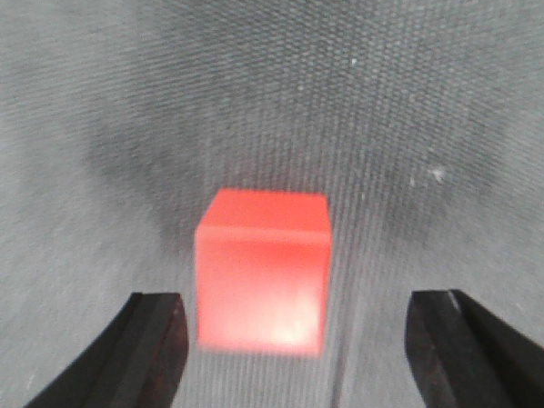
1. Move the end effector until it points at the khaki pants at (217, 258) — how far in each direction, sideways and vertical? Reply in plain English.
I don't see the khaki pants anywhere in the frame.
